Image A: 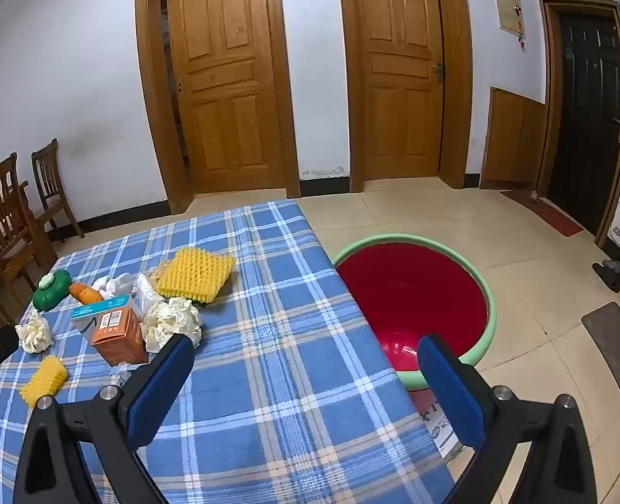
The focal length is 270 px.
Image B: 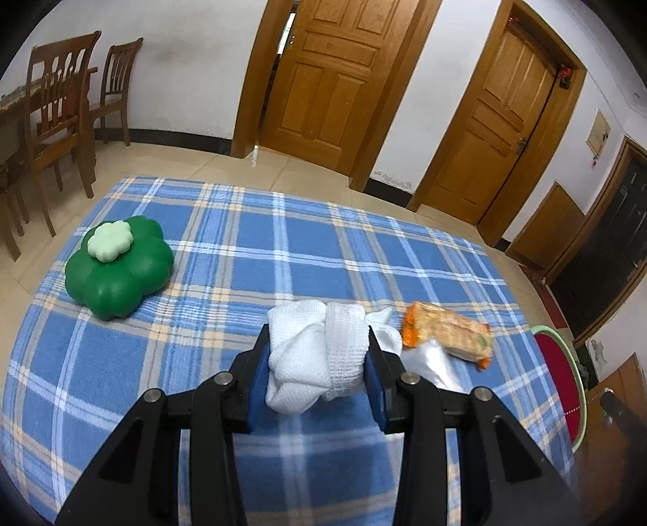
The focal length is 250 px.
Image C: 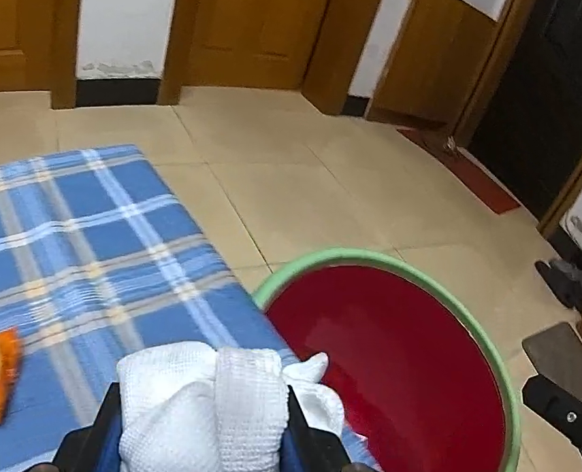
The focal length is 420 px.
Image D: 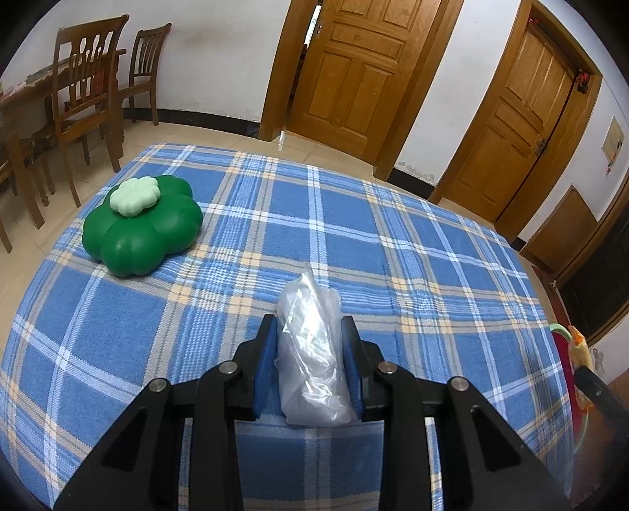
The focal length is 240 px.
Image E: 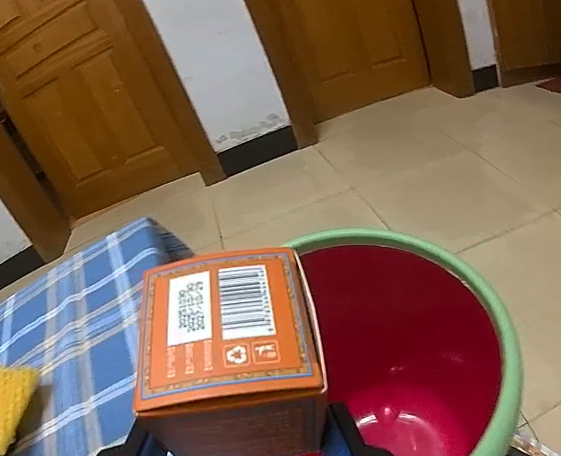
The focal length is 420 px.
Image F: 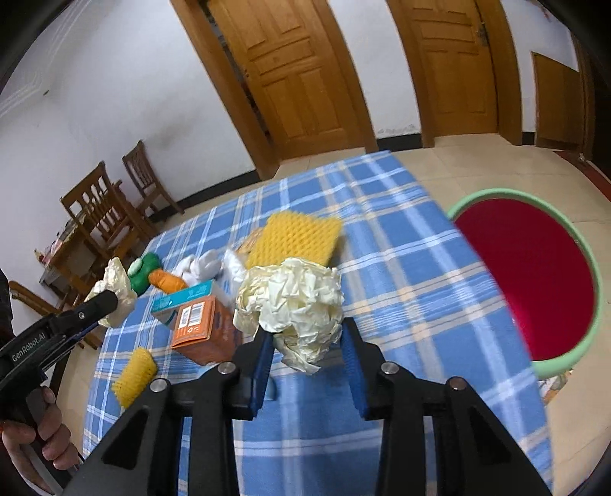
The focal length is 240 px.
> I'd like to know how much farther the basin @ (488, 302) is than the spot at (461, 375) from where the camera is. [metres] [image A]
roughly 0.216 meters
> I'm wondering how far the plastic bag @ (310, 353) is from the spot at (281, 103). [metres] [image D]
roughly 1.826 meters
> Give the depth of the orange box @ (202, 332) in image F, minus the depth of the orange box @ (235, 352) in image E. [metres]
0.075 meters
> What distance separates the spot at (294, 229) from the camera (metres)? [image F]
roughly 0.235 meters
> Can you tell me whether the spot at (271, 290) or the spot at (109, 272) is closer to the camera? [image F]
the spot at (271, 290)
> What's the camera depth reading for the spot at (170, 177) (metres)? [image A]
roughly 1.724 meters
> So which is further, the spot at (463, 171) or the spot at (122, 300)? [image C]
the spot at (463, 171)
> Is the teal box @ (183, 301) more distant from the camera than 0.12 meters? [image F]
yep
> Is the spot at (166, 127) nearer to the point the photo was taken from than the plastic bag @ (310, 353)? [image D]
nope
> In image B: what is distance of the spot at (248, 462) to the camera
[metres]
roughly 0.099 meters
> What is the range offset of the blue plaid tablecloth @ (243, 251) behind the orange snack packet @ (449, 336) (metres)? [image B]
roughly 0.031 meters
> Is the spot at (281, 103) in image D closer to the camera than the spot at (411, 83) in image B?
nope
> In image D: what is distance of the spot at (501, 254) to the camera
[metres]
roughly 0.279 meters
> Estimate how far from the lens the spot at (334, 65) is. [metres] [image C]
roughly 2.084 meters
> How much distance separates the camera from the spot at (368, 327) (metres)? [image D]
roughly 0.149 meters
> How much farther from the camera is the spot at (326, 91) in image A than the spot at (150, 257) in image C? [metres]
1.250 meters
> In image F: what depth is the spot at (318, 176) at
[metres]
roughly 0.375 meters
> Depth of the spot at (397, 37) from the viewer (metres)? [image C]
roughly 2.018 meters
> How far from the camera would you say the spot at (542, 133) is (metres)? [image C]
roughly 2.181 meters
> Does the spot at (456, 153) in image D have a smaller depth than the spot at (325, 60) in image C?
yep
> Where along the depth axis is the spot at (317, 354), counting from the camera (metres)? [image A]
roughly 0.234 meters
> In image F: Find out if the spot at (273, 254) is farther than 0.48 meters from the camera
nope
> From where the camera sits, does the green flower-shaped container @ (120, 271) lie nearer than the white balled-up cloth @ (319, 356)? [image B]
nope
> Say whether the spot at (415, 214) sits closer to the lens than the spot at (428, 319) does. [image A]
nope
